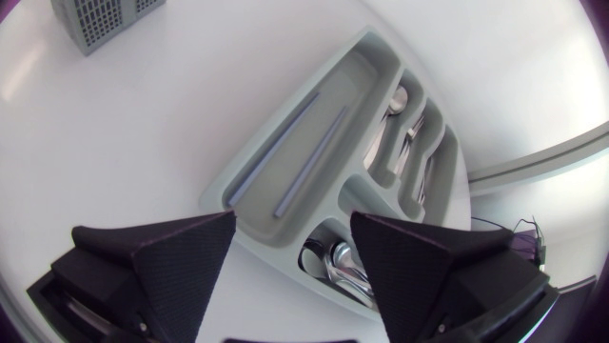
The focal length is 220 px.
Input: Of the surface at [149, 23] and the surface at [114, 209], which lies nearer to the camera?
Output: the surface at [114, 209]
Input: I'm checking: the surface at [134, 86] further than 70 mm from the camera?
Output: Yes.
Input: What depth would a depth sensor at the camera report for the surface at [112, 109]? Measure in millimetres.
Output: Its depth is about 156 mm.
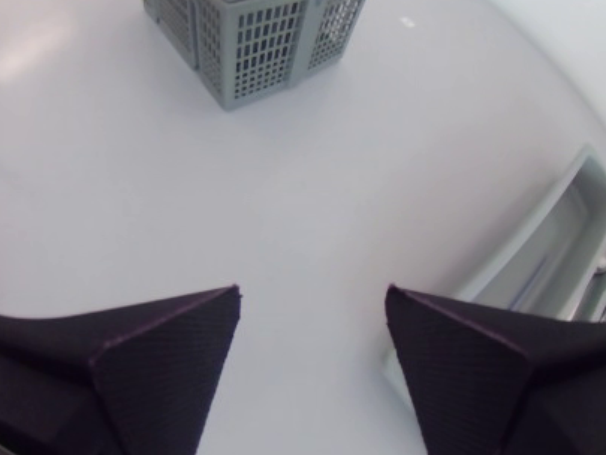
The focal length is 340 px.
Input: I'm checking: the surface at [289, 123] further than 500 mm from the camera?
Output: No.
Input: What depth would a depth sensor at the camera report for the surface at [490, 80]? Measure in millimetres.
Output: Its depth is about 371 mm.
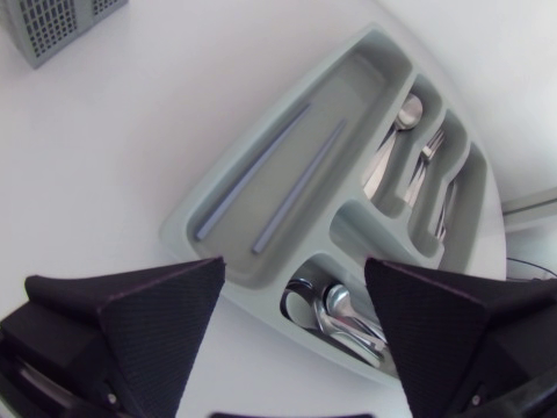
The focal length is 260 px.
Input: I'm checking: the surface at [340, 124] further than 400 mm from the camera?
Output: No.
Input: What depth would a depth sensor at the camera report for the surface at [258, 136]? Measure in millimetres.
Output: Its depth is about 187 mm.
